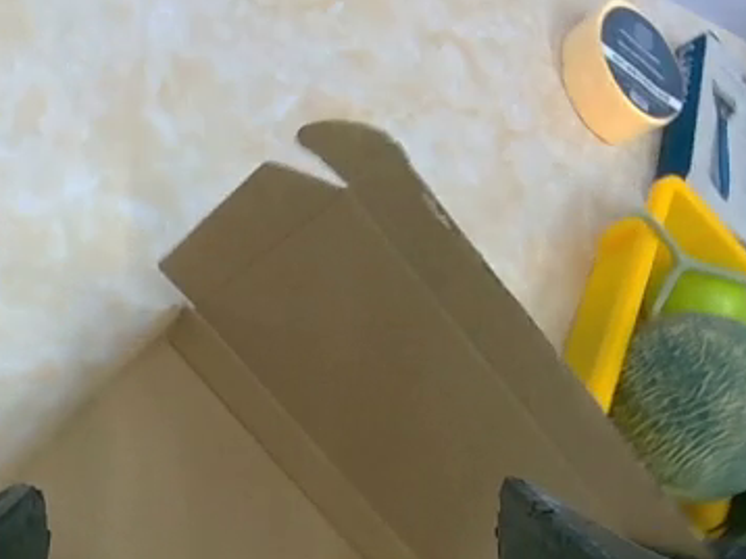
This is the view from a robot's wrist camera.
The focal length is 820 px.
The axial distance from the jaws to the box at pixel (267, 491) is 15.6 cm.
